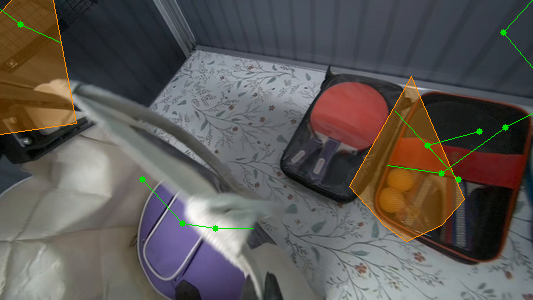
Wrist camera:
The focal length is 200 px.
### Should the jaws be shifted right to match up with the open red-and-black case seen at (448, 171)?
Yes

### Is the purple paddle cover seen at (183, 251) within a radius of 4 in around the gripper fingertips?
No

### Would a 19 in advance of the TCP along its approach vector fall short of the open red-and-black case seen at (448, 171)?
No

